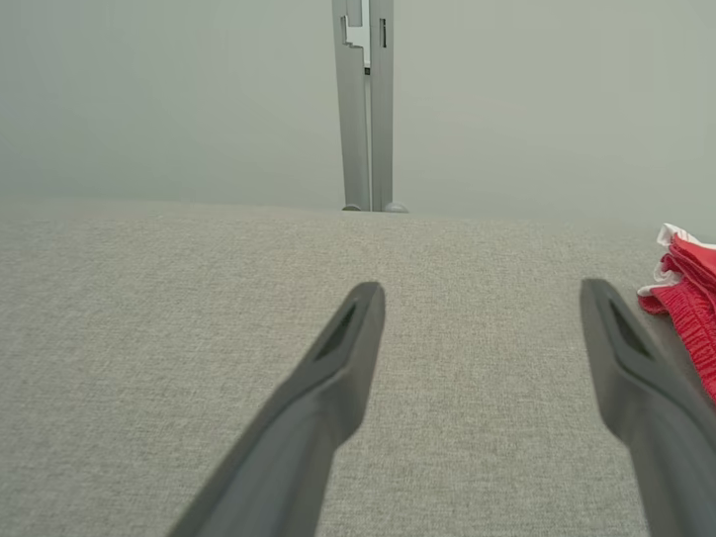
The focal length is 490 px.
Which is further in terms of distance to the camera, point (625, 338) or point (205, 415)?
point (205, 415)

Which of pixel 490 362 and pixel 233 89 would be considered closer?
pixel 490 362

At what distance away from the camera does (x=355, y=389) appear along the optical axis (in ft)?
0.29

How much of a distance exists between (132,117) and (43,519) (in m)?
0.66

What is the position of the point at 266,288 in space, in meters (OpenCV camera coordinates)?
(-0.058, 0.013, 0.340)

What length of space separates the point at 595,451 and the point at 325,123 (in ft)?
1.96

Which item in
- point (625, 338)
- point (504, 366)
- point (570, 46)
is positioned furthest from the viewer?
point (570, 46)

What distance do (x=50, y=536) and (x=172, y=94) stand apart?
2.093 feet

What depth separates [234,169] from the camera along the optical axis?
30.51 inches

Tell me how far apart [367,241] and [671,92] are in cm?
51.7

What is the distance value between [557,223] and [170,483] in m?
0.36

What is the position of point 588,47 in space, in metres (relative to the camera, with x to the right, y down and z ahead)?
(0.305, -0.296, 0.597)

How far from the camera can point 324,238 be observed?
0.41m

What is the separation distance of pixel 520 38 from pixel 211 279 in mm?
509

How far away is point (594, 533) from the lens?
18.7 cm

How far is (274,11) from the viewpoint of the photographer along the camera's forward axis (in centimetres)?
65.0

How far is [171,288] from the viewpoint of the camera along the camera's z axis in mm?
344

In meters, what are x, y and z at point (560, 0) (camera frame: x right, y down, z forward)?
(0.255, -0.345, 0.576)

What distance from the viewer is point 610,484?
0.20 meters

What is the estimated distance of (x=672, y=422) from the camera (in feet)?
0.21

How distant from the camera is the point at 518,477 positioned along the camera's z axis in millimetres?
211

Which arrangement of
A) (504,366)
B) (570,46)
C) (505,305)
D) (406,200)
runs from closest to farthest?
1. (504,366)
2. (505,305)
3. (570,46)
4. (406,200)

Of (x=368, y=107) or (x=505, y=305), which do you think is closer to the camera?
(x=505, y=305)
